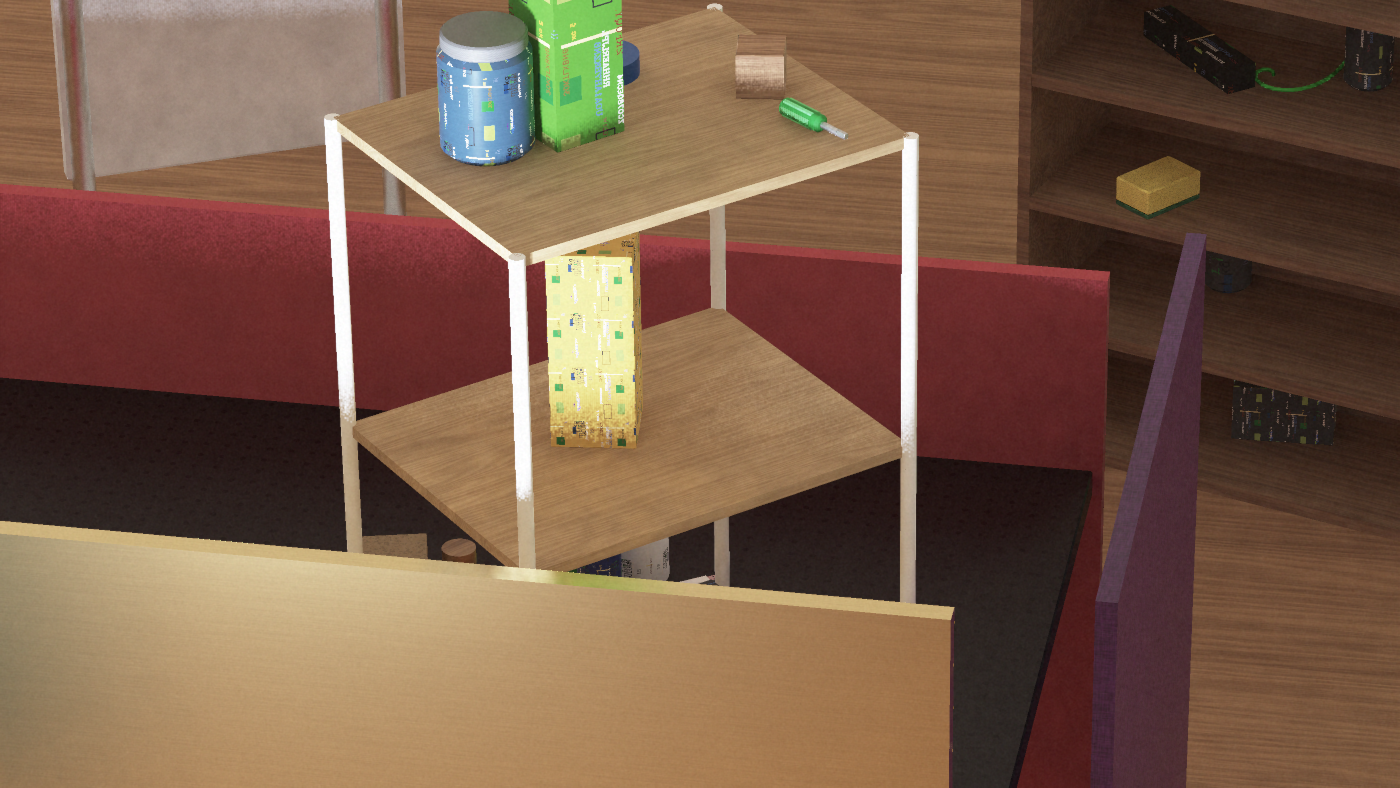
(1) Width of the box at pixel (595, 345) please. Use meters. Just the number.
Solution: 0.08
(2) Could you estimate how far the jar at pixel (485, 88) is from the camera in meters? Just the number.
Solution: 4.65
